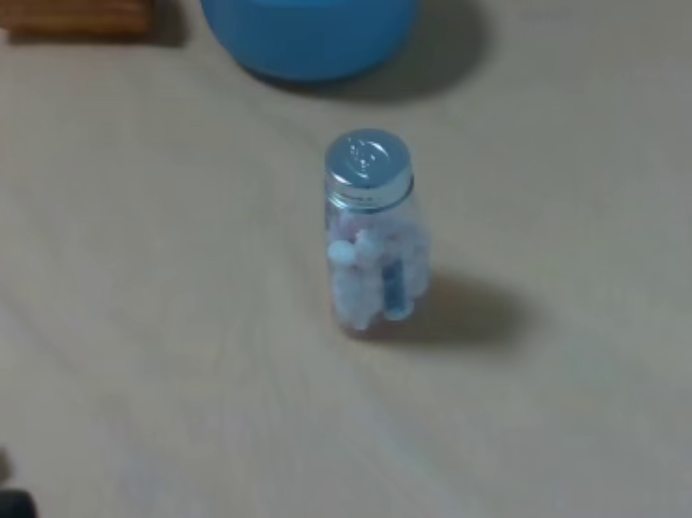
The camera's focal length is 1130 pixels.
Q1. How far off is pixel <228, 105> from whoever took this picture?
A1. 57.9 centimetres or so.

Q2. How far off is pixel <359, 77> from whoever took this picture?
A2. 59.3 centimetres or so.

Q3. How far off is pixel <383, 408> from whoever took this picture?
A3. 44.8 centimetres or so.

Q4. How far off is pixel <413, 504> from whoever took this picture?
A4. 41.7 centimetres or so.

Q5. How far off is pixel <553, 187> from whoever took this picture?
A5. 53.0 centimetres or so.

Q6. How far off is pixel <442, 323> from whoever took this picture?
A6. 47.5 centimetres or so.

